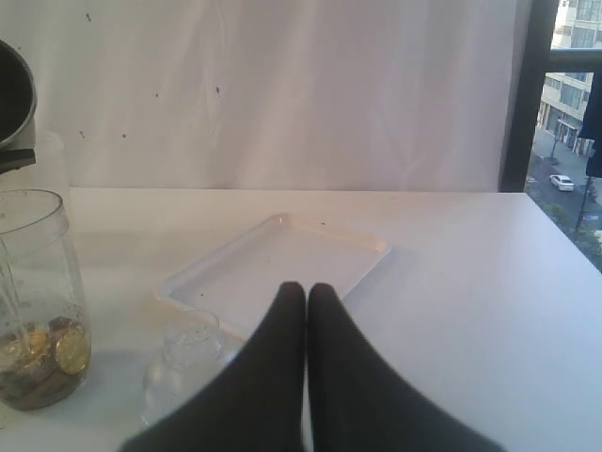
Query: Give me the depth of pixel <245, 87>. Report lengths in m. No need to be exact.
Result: 0.70 m
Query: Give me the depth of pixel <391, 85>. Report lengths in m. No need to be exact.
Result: 0.68 m
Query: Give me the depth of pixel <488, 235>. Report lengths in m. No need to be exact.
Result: 0.60 m
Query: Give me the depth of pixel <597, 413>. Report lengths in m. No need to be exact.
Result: 0.34 m
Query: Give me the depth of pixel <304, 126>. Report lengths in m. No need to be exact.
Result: 0.72 m
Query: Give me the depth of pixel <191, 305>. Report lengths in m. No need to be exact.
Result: 0.47 m
